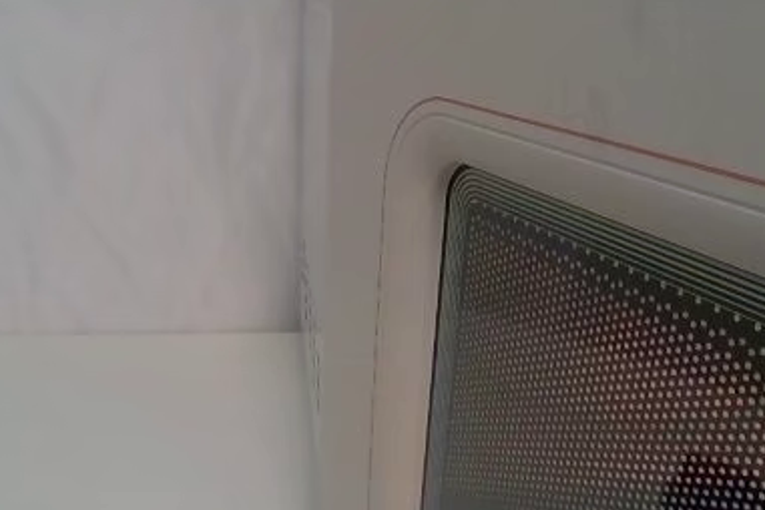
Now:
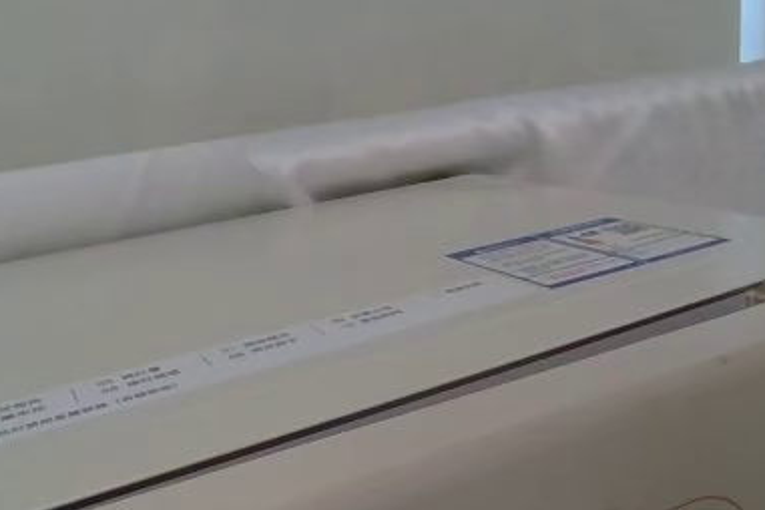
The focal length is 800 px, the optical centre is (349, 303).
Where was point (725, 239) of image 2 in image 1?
out of view
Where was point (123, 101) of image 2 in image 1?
out of view
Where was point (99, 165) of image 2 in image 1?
out of view
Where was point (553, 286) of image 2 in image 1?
out of view
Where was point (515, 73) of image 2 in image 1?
out of view
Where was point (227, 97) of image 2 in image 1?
out of view
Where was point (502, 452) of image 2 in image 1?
out of view
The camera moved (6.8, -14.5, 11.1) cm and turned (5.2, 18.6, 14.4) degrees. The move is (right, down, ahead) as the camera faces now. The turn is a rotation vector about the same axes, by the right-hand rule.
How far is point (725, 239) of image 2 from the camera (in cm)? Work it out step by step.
Same point in image 1: out of view, so can't triangulate
Depth ≈ 30.9 cm
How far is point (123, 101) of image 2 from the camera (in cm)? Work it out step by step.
Same point in image 1: out of view, so can't triangulate
Depth ≈ 52.8 cm
